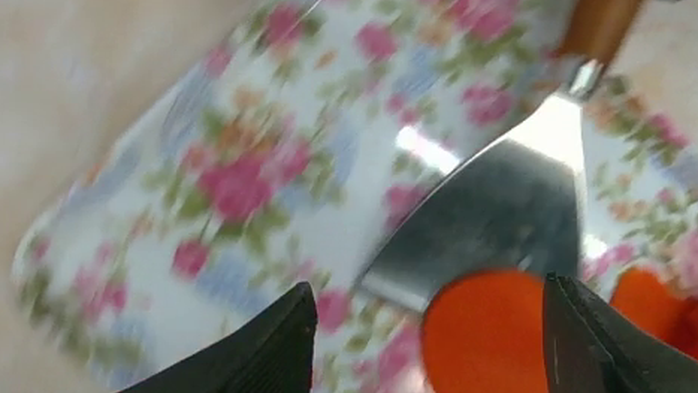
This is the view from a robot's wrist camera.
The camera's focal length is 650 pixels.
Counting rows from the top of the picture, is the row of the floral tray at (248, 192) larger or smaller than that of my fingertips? The row number is smaller for the floral tray at (248, 192).
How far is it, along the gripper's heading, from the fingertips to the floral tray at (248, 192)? Around 7.9cm forward.
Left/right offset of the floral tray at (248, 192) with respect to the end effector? Roughly 7.1cm to the left for the floral tray at (248, 192).
